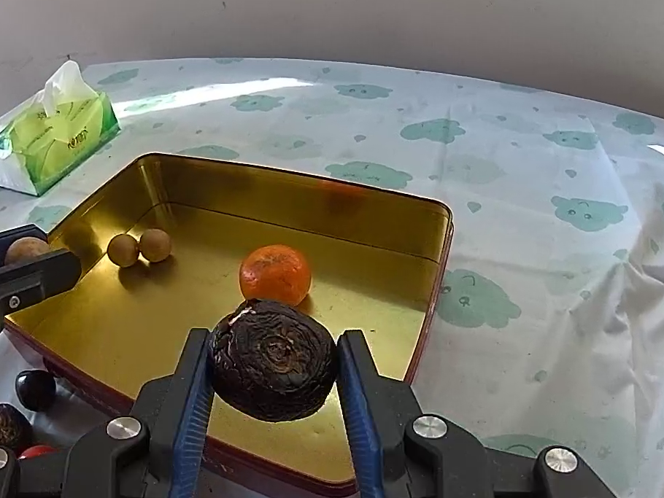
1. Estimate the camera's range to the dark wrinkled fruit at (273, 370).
roughly 10.5 centimeters
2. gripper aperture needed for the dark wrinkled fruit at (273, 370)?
roughly 3.3 centimeters
